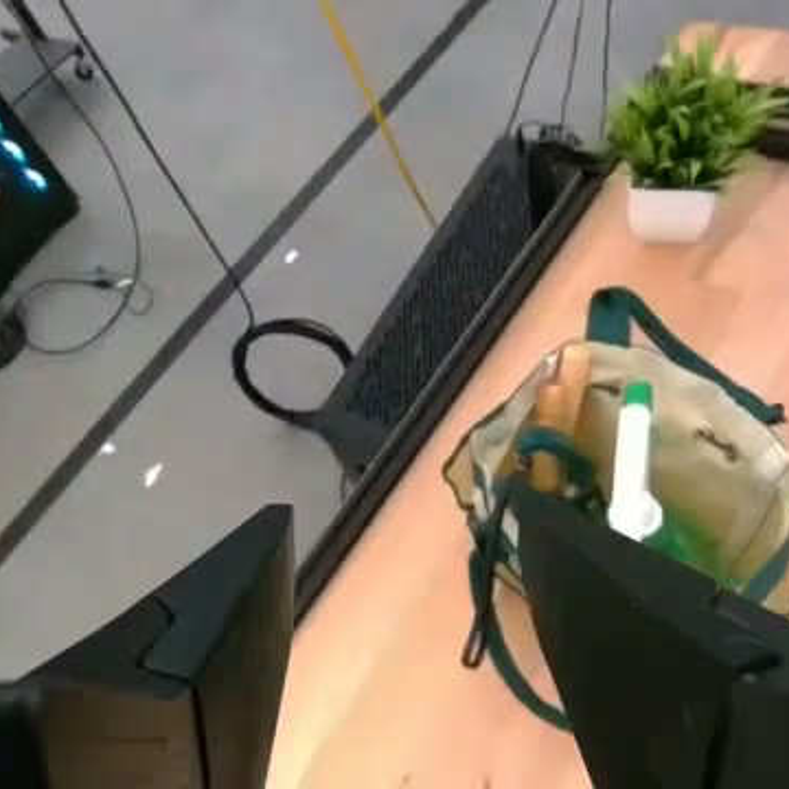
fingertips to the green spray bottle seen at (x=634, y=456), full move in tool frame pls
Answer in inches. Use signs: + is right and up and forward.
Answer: +5.6, -3.7, +9.1
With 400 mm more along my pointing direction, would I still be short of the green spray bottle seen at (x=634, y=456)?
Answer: No
